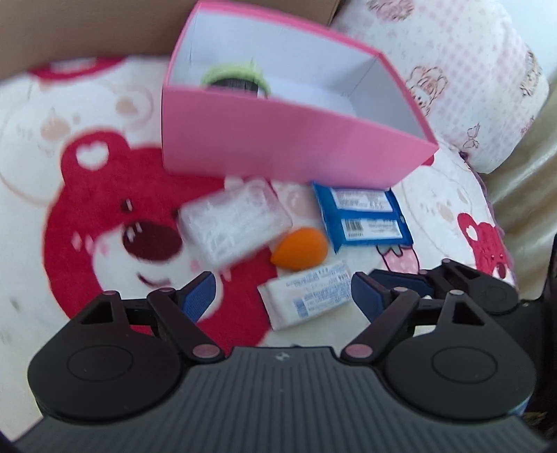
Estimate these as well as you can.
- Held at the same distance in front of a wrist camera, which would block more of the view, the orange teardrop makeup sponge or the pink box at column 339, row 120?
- the pink box
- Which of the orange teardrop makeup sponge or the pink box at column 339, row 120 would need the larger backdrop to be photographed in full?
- the pink box
